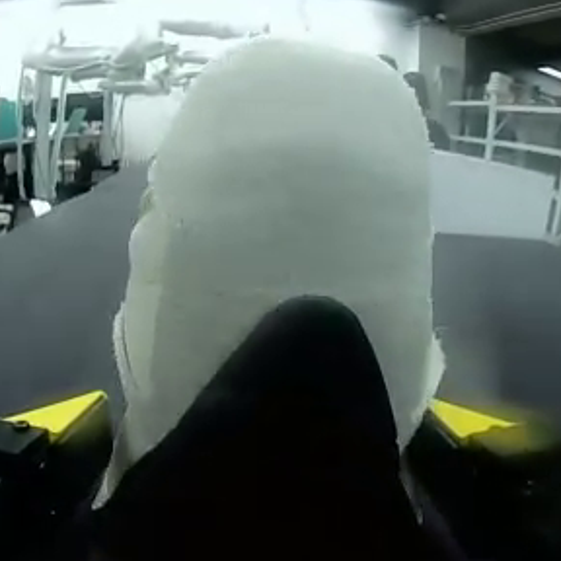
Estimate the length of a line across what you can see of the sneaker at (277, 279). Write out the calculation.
Actual size ≈ 6.3 cm
Edge pixels: (129, 265), (431, 294)
Size in the image = √((431 - 129)² + (294 - 265)²) = 303 px
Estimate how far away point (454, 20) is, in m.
4.262
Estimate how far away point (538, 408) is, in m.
0.149
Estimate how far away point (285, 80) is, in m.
0.071
